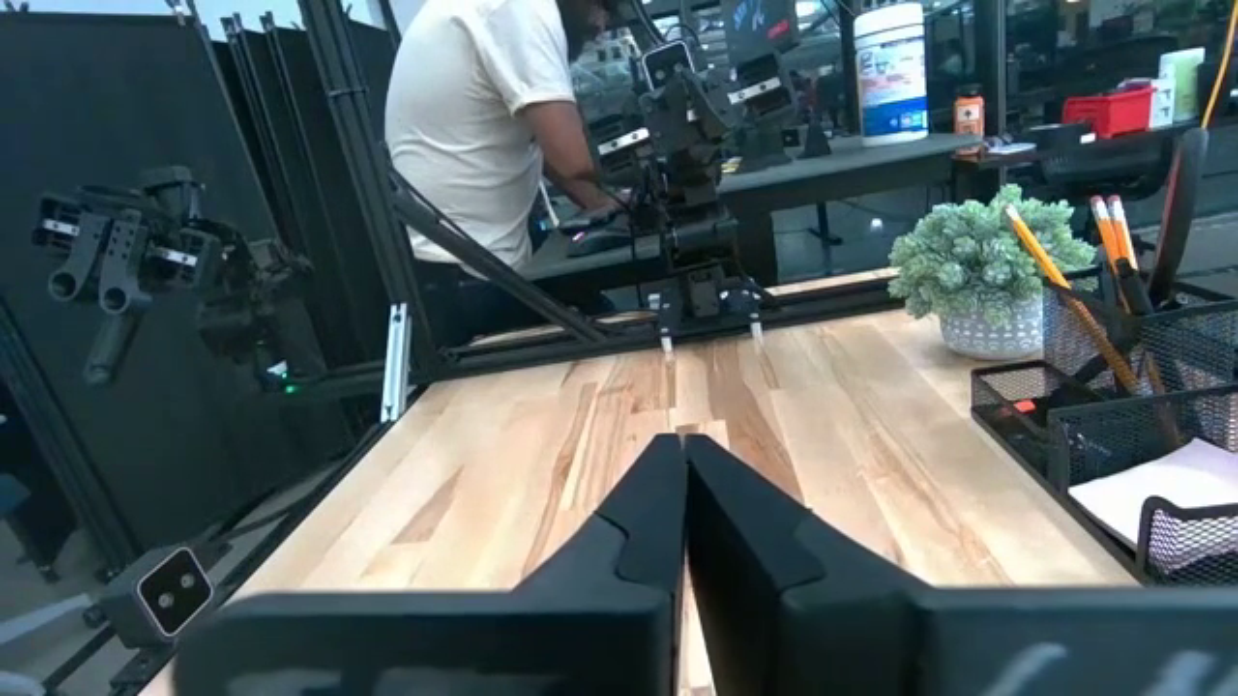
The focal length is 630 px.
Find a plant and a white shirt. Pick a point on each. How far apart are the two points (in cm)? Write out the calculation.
Plant: pixel (970, 271), depth ≈ 50.3 cm
White shirt: pixel (509, 37), depth ≈ 104.1 cm
Offset across the image ≈ 65.9 cm
Depth offset = 104.1 − 50.3 = 53.8 cm
Total distance = √(offset across the image² + depth offset²) = √(65.9² + 53.8²) = 85.1 cm
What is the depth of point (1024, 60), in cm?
269.8
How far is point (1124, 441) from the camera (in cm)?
35.4
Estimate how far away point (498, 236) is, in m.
1.205
